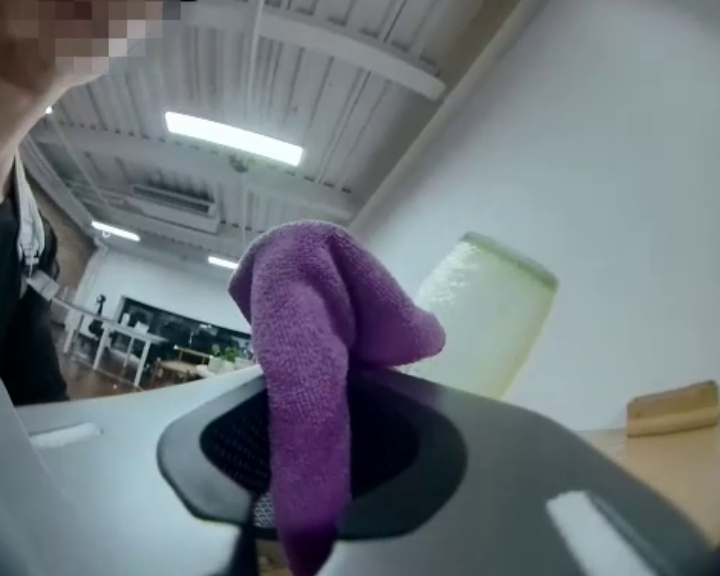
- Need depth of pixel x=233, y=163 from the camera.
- About 1.6 m
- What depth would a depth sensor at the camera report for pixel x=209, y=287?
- About 3.6 m
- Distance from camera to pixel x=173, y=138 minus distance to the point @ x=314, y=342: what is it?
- About 1.7 m
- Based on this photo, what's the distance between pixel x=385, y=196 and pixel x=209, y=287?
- About 3.3 m
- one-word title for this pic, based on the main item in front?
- Cloth
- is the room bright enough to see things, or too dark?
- Bright enough, ceiling lights are on.
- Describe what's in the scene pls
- A purple cloth is draped over a dark-rimmed opening with black mesh in a smooth grey surface. Behind it are a translucent pale green object and a tan object near a white wall. To the left, part of a person in dark clothing is visible, with tables and some greenery further back under a white ceiling with lit panels.
